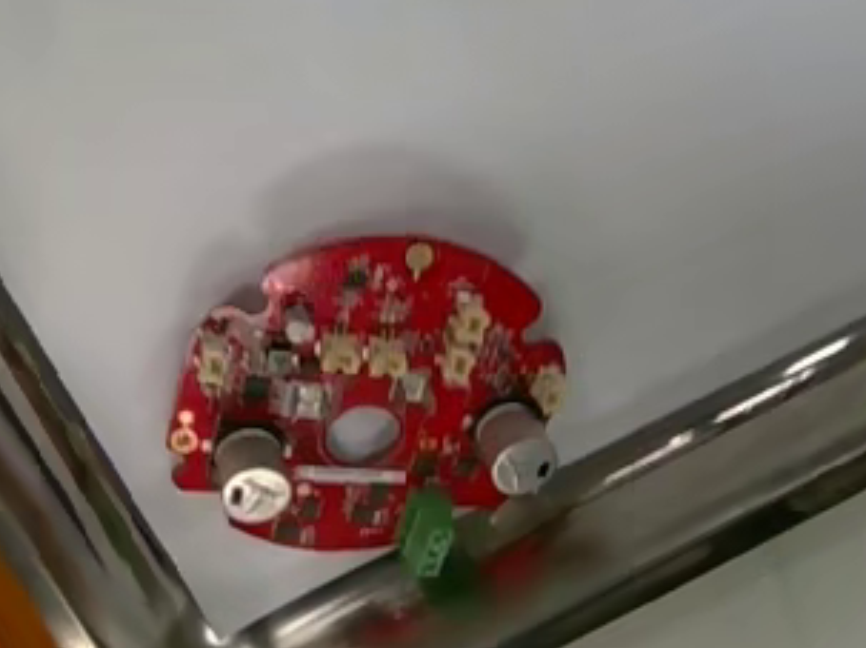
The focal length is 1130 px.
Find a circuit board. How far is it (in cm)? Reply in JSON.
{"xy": [364, 389], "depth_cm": 26.0}
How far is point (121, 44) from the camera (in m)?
0.231
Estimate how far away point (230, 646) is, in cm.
28.2
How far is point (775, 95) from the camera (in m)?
0.269
